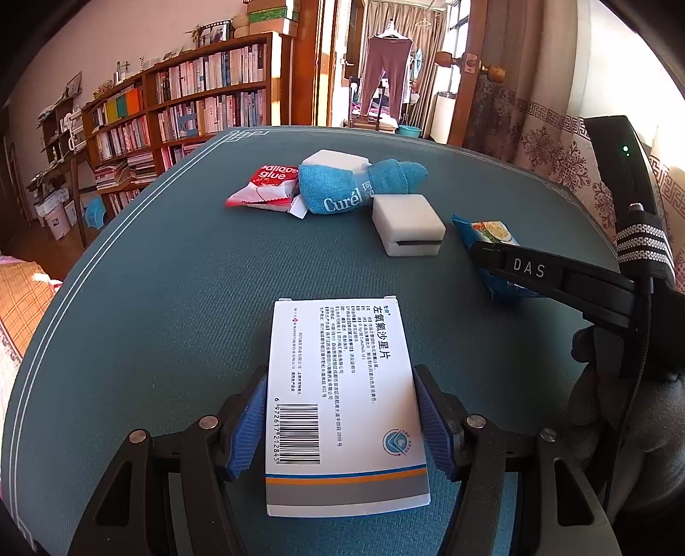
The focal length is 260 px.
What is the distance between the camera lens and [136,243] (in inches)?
7.60

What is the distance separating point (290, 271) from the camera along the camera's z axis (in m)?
0.179

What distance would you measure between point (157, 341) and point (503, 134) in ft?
3.452

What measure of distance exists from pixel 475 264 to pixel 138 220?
0.343m

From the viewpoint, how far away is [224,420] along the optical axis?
77mm

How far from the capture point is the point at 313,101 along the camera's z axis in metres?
1.072

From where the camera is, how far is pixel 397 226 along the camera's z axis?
0.586ft

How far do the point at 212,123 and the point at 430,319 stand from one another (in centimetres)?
148.9

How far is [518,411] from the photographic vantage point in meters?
0.122

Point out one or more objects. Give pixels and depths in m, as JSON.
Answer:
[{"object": "teal table", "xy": [163, 300], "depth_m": 0.155}, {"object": "white medicine box", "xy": [343, 394], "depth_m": 0.104}, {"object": "red glue packet", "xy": [266, 188], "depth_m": 0.207}]

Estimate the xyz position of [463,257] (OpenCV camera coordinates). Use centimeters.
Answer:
(9.9, -3.7, 20.4)

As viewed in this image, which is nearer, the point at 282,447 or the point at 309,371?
the point at 282,447

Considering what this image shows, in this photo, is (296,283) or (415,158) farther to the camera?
(415,158)

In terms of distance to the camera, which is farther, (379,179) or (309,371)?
(379,179)

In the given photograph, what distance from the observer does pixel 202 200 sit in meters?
0.239

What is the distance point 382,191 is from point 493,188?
0.748 feet

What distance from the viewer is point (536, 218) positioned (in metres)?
0.278

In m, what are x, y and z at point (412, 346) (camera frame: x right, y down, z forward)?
(0.039, 0.026, 0.147)
